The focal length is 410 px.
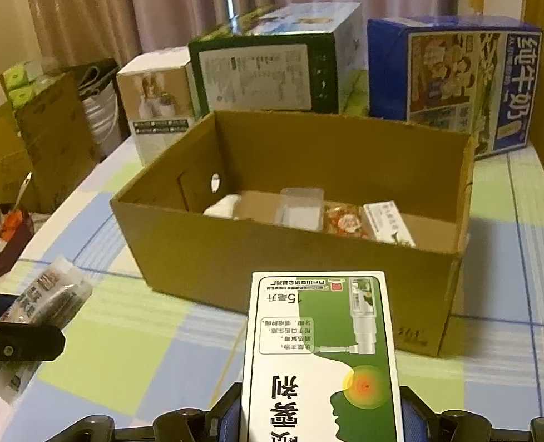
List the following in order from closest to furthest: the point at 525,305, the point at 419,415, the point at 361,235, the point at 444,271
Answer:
the point at 419,415, the point at 444,271, the point at 525,305, the point at 361,235

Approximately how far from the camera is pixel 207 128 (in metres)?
0.537

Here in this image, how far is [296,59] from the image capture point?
0.505 metres

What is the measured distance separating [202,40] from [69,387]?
453 millimetres

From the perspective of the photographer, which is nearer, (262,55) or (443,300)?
(443,300)

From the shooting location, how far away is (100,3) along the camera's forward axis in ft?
4.930

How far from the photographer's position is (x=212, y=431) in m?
0.086

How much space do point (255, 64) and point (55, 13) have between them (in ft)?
5.579

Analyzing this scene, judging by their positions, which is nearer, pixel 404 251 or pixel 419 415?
pixel 419 415

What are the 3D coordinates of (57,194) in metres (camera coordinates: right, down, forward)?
(-0.738, -0.118, 1.302)

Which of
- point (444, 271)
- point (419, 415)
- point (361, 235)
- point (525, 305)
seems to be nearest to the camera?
point (419, 415)

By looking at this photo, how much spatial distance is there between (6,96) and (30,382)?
1.417 m

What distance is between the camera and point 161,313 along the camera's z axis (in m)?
0.447

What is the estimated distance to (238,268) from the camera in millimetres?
382

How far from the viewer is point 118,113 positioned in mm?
1666

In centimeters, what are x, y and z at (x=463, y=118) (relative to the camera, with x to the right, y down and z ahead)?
(27.5, -16.0, 55.7)

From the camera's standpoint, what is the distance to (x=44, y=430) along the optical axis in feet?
1.104

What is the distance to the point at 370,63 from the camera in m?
0.551

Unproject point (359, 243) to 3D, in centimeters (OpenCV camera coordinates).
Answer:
(6.4, 1.6, 30.2)

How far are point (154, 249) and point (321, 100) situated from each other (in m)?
0.283

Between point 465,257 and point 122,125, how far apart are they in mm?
1622

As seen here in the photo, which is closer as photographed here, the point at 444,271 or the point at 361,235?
the point at 444,271

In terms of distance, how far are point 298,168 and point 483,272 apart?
0.874ft
